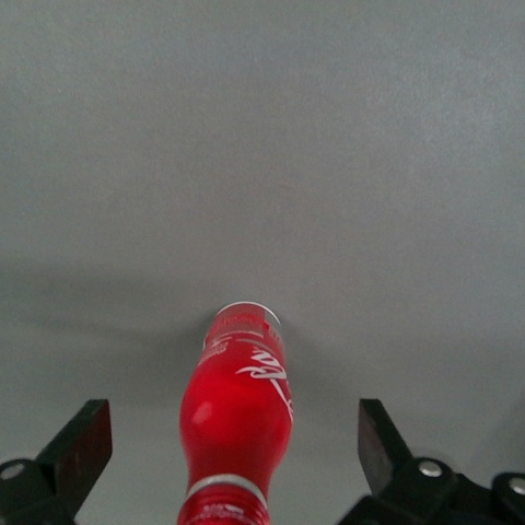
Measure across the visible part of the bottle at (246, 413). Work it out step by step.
True size ~ 5.0 cm
Endpoints: (179, 412), (292, 415)
Apparent size = sqrt((292 - 179)**2 + (415 - 412)**2) = 113 px
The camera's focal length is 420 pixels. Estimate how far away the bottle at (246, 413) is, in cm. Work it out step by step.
Distance = focal length * true size / apparent size = 420 * 5.0 / 113 = 18.6 cm
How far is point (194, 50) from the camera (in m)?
0.268
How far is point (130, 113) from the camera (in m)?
0.274
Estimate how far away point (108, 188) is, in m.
0.282
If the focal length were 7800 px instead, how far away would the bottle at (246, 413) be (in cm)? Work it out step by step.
Distance = focal length * true size / apparent size = 7800 * 5.0 / 113 = 345.1 cm
